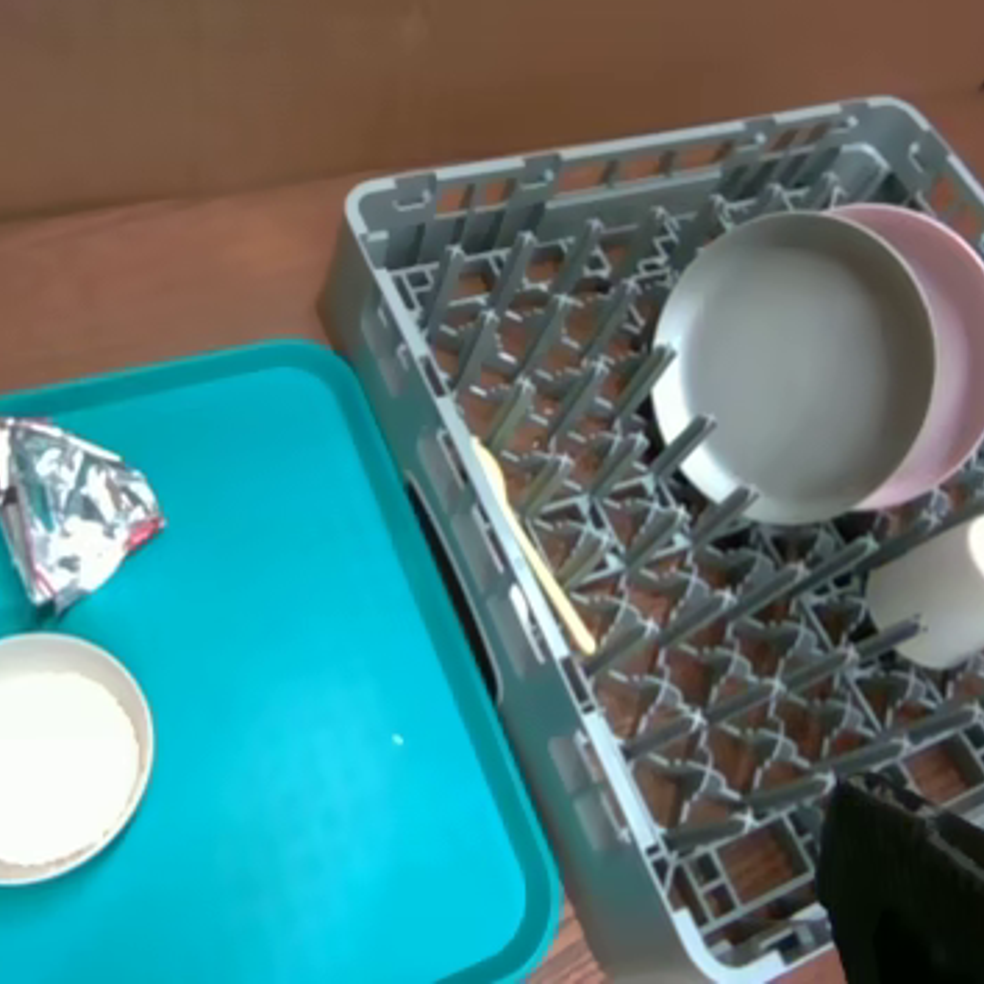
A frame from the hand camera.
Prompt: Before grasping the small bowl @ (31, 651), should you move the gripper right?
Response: No

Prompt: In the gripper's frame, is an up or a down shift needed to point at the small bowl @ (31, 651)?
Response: down

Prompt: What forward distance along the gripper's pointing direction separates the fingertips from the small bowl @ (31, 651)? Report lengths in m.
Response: 0.33

